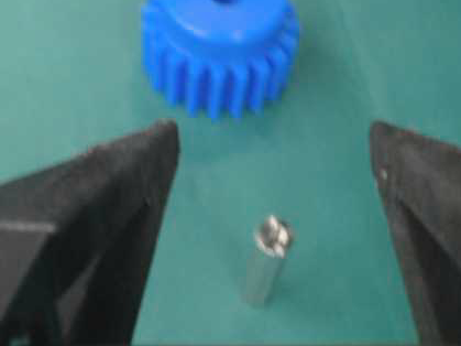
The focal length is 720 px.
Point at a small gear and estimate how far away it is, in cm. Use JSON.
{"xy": [219, 18], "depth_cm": 27.3}
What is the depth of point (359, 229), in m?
0.277
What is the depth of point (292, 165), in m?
0.290
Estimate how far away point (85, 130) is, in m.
0.287
